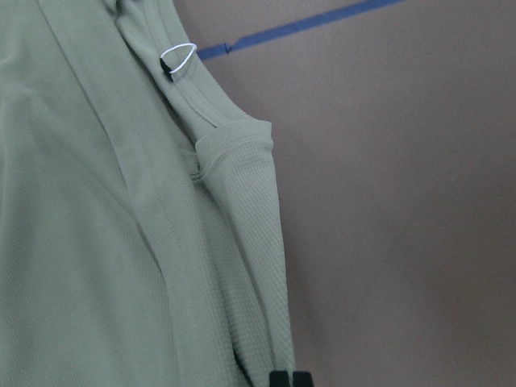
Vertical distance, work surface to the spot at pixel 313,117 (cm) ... 0.0
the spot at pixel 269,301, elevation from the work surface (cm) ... 9.7
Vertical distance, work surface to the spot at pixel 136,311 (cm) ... 1.5
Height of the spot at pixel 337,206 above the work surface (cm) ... 0.0
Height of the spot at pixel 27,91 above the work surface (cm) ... 1.5
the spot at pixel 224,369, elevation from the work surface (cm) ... 8.9
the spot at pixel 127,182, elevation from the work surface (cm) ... 2.5
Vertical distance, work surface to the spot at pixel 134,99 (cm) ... 2.5
